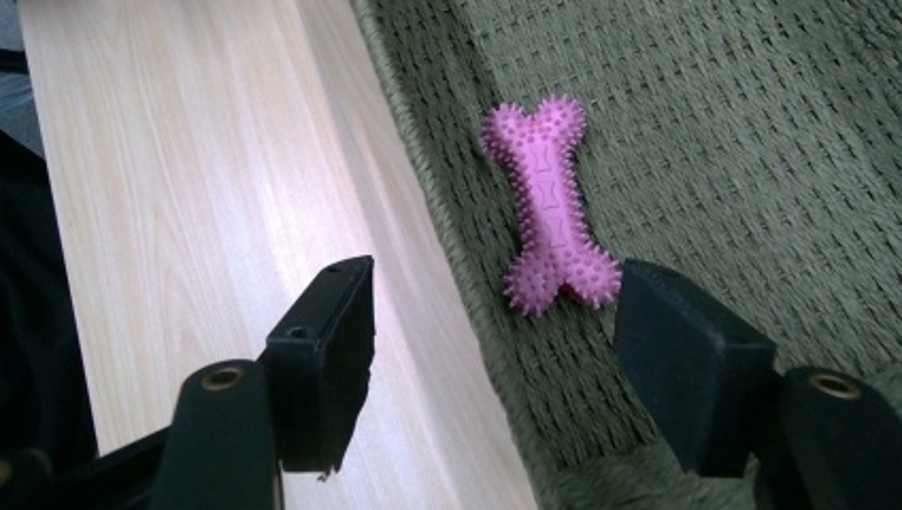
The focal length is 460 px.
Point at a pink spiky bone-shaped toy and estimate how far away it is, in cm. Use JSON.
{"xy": [552, 207], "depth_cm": 23.3}
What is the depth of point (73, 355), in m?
0.345
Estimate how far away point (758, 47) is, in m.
0.267
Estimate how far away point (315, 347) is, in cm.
6.9
